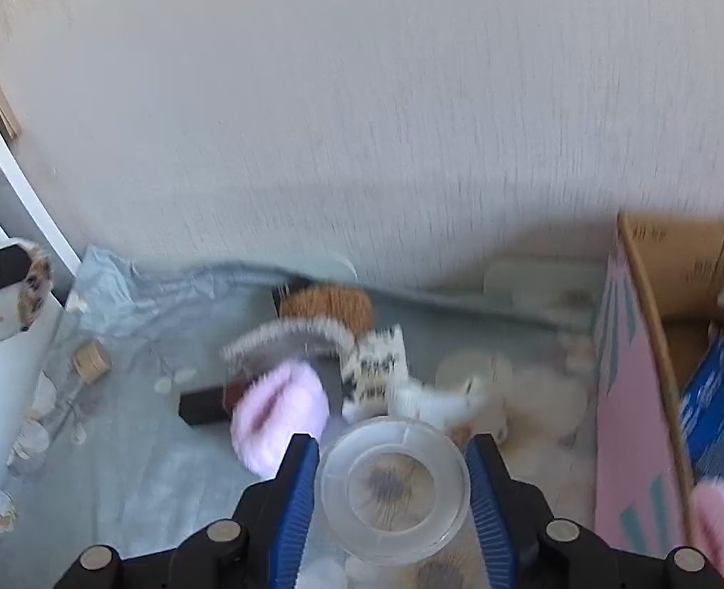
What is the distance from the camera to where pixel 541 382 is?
0.265m

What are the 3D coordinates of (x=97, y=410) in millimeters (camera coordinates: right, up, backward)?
(-235, -96, -325)

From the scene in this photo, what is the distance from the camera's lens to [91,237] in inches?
14.60

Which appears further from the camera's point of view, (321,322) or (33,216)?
(33,216)

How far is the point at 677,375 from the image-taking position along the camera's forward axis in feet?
0.766

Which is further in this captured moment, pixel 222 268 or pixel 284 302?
pixel 222 268

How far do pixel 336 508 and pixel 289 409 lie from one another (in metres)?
0.139

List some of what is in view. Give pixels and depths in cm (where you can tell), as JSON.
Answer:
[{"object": "small cork", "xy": [92, 362], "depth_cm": 34.6}, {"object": "pink cardboard box", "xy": [639, 455], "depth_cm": 15.7}, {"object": "pink fluffy puff", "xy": [281, 412], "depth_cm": 24.1}, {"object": "flowered cloth", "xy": [117, 476], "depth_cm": 27.6}, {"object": "wall", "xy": [389, 61], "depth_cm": 21.9}, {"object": "clear round plastic lid", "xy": [394, 489]}]

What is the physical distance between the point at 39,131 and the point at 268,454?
0.329 meters

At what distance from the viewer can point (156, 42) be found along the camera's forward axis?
22.6cm

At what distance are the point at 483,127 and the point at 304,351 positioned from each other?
18.7 centimetres

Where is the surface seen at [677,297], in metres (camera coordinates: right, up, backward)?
(0.222, 0.002, -0.251)

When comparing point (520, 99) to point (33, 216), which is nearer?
point (520, 99)

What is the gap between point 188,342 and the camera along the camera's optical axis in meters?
0.358

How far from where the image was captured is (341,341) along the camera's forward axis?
0.283 m

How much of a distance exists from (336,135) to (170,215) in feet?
0.536

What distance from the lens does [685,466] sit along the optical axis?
120mm

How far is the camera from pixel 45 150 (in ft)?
0.974
